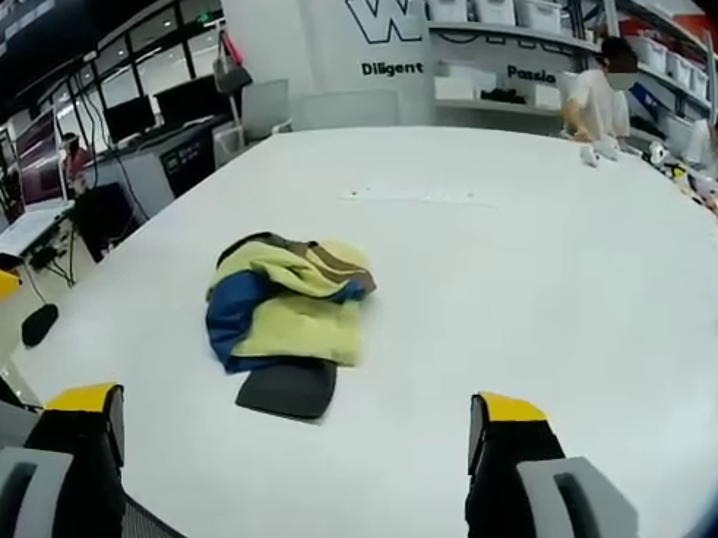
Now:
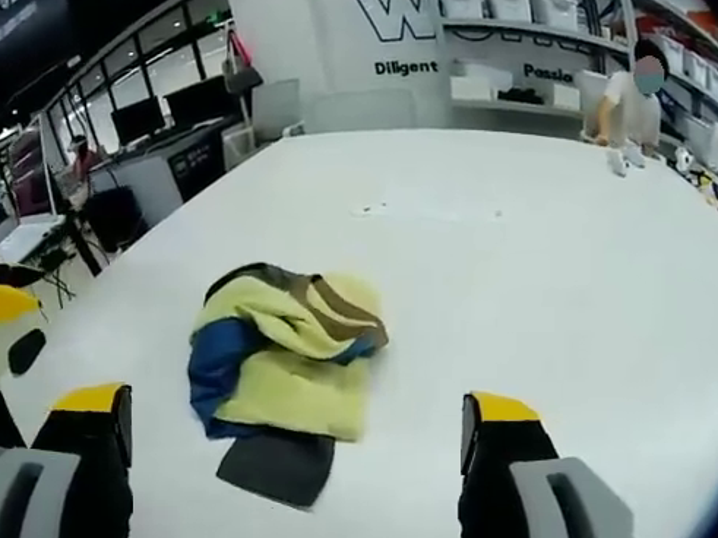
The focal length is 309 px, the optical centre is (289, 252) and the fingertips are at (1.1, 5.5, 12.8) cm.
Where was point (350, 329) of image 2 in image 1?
[344, 275]
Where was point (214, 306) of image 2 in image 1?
[228, 265]
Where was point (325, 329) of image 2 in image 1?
[324, 276]
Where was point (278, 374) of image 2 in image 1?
[287, 315]
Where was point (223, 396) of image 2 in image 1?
[239, 337]
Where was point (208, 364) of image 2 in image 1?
[227, 310]
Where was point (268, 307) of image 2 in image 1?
[277, 260]
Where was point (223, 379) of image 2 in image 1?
[239, 322]
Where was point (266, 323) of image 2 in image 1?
[277, 272]
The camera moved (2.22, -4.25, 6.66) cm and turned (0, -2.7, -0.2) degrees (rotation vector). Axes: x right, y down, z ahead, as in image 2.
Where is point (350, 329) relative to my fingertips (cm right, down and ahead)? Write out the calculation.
Same point in image 1: (344, 275)
Lens distortion: small
With the camera's turn undone = (344, 275) rotated by (0, 2.7, 0.2) degrees = (359, 275)
Parallax in y = 275 - 329 = -54 px
Pixels from centre = 275 - 252 = 23 px
Depth = (focal length · move down - pixels from centre · move ahead) / parallax = (309 · (-4.25) - 23 · 6.66) / (-54) = (-1313.25 - 153.18) / (-54) = -1466.43 / (-54) = 27.2 cm
Right of the camera ≈ 5.6 cm
Down from the camera ≈ 7.1 cm
Offset = (right, down, depth) - fingertips = (5.6, 7.1, 27.2) - (1.1, 5.5, 12.8) = (4.5, 1.6, 14.4) cm
Between the fingers? no
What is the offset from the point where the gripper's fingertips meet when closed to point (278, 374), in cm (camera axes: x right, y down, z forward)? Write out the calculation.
Same point in image 1: (287, 315)
Lens distortion: too large to triangulate
Depth ≈ 26.4 cm
Right of the camera ≈ -1.0 cm
Down from the camera ≈ 11.1 cm
Offset = (right, down, depth) - fingertips = (-1.0, 11.1, 26.4) - (1.1, 5.5, 12.8) = (-2.1, 5.6, 13.6) cm
Between the fingers? no
